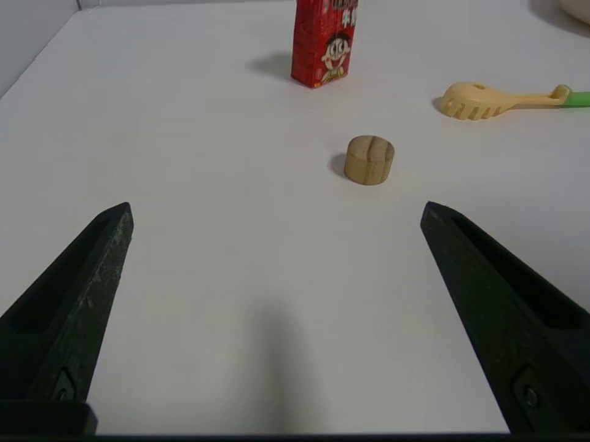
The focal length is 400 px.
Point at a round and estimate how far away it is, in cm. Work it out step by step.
Position in the image: (370, 159)
Edges: (362, 184), (375, 136)
Size in the image = √((375 − 362)² + (184 − 136)²) = 50 px
True size ≈ 3.5 cm
Distance from the camera = focal length × true size / size in the image = 400 × 3.5 / 50 = 28.0 cm
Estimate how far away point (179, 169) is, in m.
0.296
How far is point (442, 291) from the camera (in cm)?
21.5
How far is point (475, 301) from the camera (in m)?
0.094
